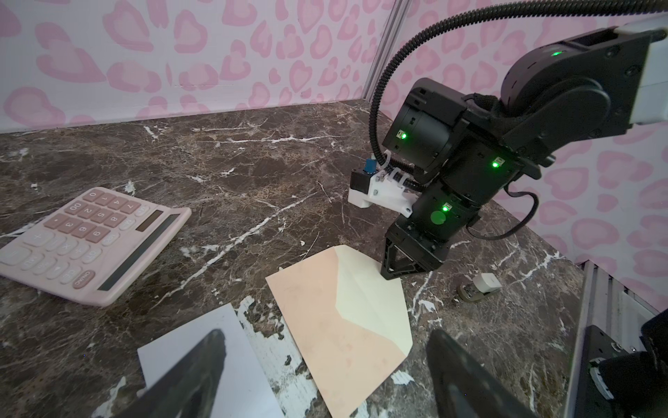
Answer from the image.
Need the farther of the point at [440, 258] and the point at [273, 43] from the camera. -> point at [273, 43]
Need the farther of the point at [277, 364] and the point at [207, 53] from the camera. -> point at [207, 53]
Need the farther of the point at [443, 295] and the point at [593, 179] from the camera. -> point at [593, 179]
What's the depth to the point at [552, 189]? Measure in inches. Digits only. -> 21.8
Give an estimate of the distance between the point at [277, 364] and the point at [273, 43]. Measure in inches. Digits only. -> 22.6
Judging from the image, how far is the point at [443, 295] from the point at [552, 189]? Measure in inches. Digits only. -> 17.4
